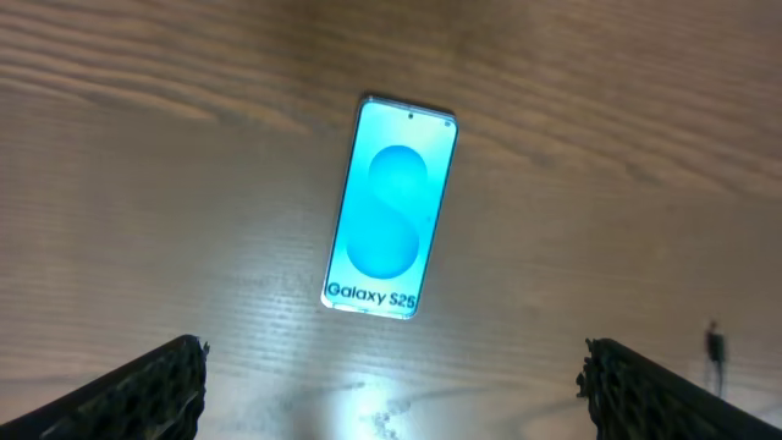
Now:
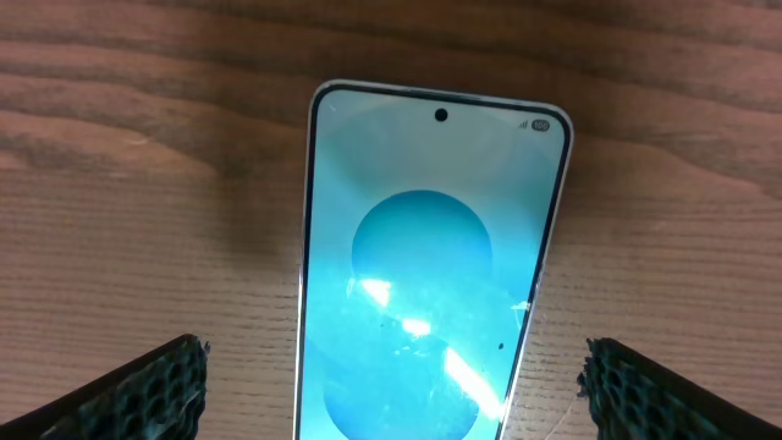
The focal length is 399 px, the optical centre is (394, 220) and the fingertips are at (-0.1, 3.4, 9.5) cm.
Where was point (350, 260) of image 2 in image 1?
[367, 173]
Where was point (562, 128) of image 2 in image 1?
[455, 126]
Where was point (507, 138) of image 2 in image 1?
[434, 128]
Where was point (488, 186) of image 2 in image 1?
[426, 146]
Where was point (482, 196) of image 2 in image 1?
[424, 150]
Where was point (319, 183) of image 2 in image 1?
[359, 139]
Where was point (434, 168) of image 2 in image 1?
[406, 137]
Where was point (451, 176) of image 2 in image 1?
[412, 141]
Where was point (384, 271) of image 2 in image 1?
[382, 180]
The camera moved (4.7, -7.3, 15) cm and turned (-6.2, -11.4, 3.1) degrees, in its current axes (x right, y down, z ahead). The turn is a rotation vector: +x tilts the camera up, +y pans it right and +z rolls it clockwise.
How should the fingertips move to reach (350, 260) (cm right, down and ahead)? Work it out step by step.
Match in image 1: (367, 173)
Lens distortion: small
Corrected for the turn = (367, 173) rotated by (6.2, 11.4, -3.1) degrees = (443, 127)
Disparity in y = 127 - 260 = -133 px
Pixels from centre = 127 - 220 = -93 px
Depth = (focal length * move down - pixels from centre * move ahead) / disparity = (399 * (-7.3) - (-93) * 15) / (-133) = (-2912.7 - (-1395)) / (-133) = -1517.7 / (-133) = 11.4 cm
Right of the camera = (x - centre x) * depth / focal length = (350 - 394) * 11.4 / 399 = -1.3 cm
Down from the camera = (y - centre y) * depth / focal length = (260 - 220) * 11.4 / 399 = 1.1 cm
Offset = (right, down, depth) - fingertips = (-1.3, 1.1, 11.4) - (-0.1, 3.4, 9.5) = (-1.2, -2.3, 1.9) cm
If I closed now, would that point be between the fingertips? no
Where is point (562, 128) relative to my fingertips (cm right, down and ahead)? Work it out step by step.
Match in image 1: (455, 126)
Lens distortion: small
Corrected for the turn = (455, 126) rotated by (6.2, 11.4, -3.1) degrees = (537, 67)
Disparity in y = 67 - 128 = -61 px
Pixels from centre = 67 - 220 = -153 px
Depth = (focal length * move down - pixels from centre * move ahead) / disparity = (399 * (-7.3) - (-153) * 15) / (-61) = (-2912.7 - (-2295)) / (-61) = -617.7 / (-61) = 10.1 cm
Right of the camera = (x - centre x) * depth / focal length = (562 - 394) * 10.1 / 399 = 4.3 cm
Down from the camera = (y - centre y) * depth / focal length = (128 - 220) * 10.1 / 399 = -2.3 cm
Offset = (right, down, depth) - fingertips = (4.3, -2.3, 10.1) - (-0.1, 3.4, 9.5) = (4.4, -5.7, 0.6) cm
If I closed now, would that point be between the fingertips? no
